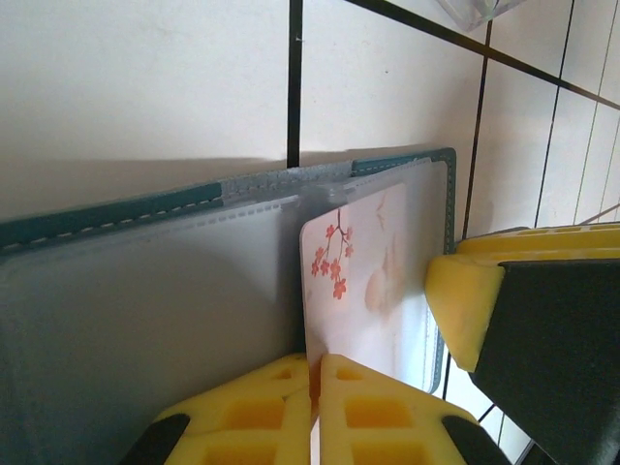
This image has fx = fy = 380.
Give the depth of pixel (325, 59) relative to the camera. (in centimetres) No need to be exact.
around 9 centimetres

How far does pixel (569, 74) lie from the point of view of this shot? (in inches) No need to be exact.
around 9 inches

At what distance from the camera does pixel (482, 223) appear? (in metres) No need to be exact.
around 0.18 metres

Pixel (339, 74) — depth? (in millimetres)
around 98 millimetres

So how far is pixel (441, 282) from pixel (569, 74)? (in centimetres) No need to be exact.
around 18 centimetres

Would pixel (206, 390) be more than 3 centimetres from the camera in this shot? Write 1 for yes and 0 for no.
1

